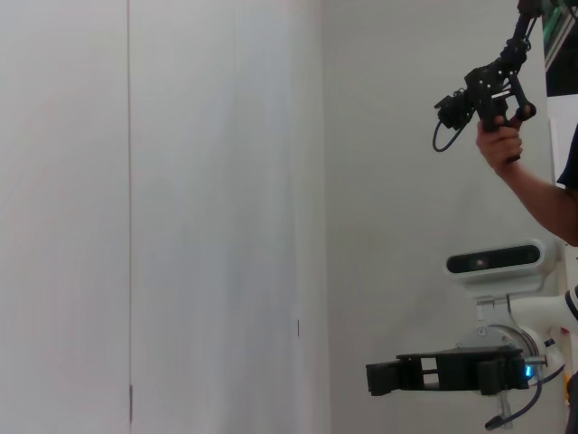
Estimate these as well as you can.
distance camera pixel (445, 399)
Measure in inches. 63.6 in
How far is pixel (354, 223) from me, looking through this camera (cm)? 174.0 cm
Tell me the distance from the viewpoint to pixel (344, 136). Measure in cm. 177.4 cm
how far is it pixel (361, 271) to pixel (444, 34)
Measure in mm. 771 mm
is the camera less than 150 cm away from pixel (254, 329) yes
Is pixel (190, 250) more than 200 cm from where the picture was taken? no
